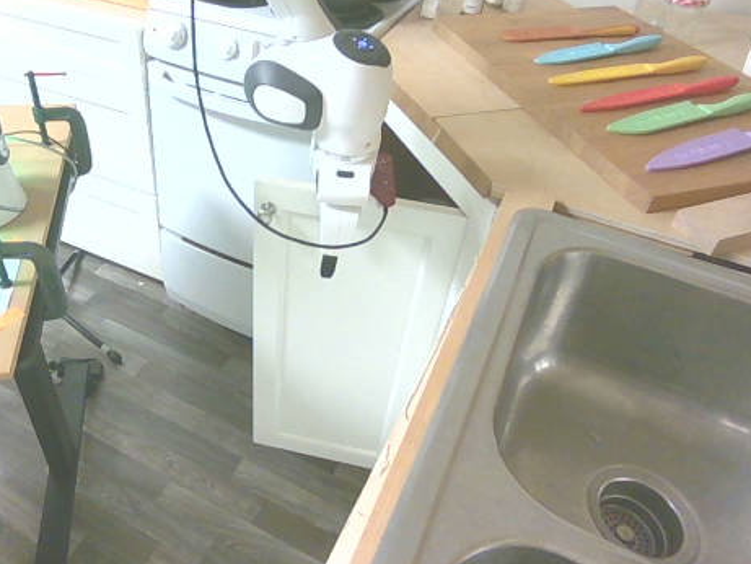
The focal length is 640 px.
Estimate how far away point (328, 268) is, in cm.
91.2
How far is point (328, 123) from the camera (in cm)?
76.7
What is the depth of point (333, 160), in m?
0.793
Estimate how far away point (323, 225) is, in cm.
79.5
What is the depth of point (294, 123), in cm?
76.6
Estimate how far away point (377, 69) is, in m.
0.717
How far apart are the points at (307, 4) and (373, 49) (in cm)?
14.3
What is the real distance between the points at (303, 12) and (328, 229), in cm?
27.9
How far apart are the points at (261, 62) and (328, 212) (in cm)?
19.7
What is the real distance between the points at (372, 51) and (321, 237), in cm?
23.3
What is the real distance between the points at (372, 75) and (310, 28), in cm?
14.0
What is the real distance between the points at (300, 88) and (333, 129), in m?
0.067
